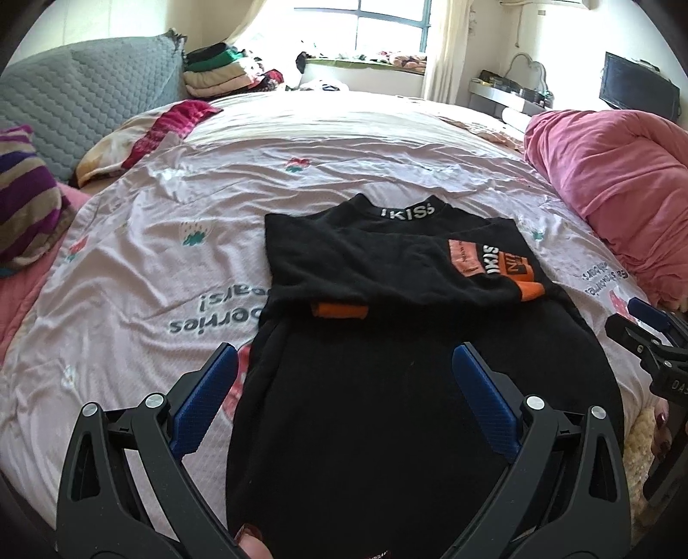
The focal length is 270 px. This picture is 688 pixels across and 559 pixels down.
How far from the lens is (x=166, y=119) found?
652 millimetres

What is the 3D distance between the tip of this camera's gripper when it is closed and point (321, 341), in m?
0.099

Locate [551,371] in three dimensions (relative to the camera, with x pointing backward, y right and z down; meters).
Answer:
(-0.202, 0.222, 0.104)

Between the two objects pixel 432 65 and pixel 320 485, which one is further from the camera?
pixel 432 65

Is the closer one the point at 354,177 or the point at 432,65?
the point at 354,177

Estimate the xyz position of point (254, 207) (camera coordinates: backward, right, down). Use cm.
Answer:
(-38.6, -13.8, -10.3)

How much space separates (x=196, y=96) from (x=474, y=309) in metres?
1.982

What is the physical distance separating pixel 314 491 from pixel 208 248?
1.023ft

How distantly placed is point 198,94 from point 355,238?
1.810m

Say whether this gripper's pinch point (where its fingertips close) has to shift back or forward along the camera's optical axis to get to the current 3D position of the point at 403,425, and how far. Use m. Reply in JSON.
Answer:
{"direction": "forward", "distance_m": 0.043}

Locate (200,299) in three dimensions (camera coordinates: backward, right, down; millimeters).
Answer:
(-265, -160, 28)

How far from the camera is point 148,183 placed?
43.2 cm

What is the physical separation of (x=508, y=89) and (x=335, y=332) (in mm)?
3316

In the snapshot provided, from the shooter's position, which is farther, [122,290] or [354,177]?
[354,177]

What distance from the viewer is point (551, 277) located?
1.021 ft

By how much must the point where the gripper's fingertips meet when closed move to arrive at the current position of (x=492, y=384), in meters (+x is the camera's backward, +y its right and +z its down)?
(0.054, 0.052, 0.004)

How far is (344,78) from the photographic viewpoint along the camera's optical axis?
220.6 cm

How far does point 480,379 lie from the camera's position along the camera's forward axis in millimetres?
83

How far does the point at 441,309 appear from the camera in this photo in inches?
9.74

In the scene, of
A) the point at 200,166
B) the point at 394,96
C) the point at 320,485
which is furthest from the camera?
the point at 394,96

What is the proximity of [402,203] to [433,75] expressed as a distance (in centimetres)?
273.8

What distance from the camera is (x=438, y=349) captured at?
0.228 m

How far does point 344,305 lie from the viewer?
24.3 centimetres

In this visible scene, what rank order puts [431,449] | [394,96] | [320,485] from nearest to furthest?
1. [320,485]
2. [431,449]
3. [394,96]

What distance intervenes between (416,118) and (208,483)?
124.2cm

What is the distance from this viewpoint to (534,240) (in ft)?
1.255

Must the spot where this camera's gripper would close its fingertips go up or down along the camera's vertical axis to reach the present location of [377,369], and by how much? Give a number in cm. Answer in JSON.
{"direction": "down", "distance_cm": 4.4}
